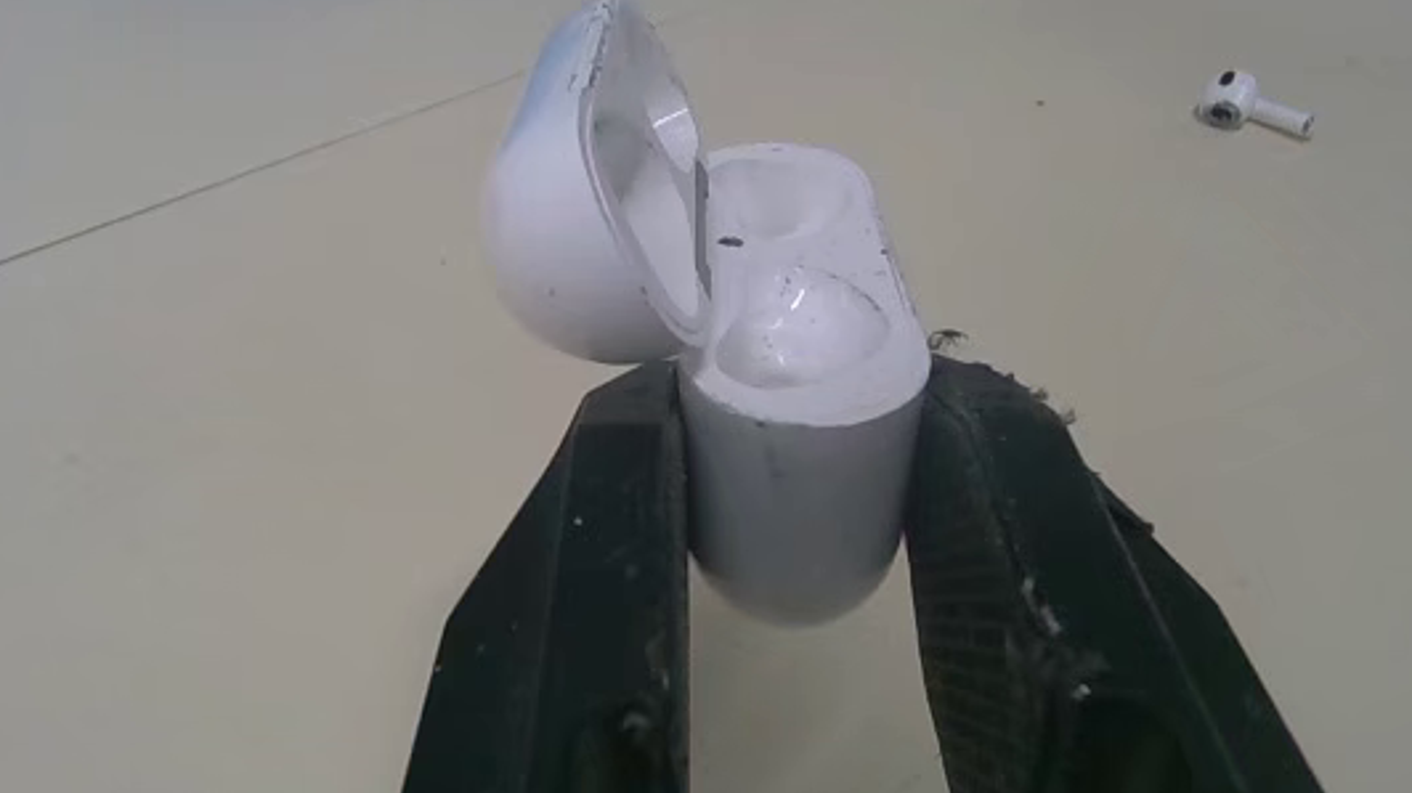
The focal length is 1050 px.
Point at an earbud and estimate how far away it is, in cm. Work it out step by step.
Pixel: (1230, 102)
Edges: (1200, 96), (1300, 108)
Apparent size = √((1300 − 1200)² + (108 − 96)²) = 101 px
True size ≈ 2.7 cm
Distance from the camera = focal length × true size / apparent size = 1050 × 2.7 / 101 = 28.1 cm
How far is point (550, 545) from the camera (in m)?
0.07
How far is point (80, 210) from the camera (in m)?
0.26
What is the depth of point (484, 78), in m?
0.32
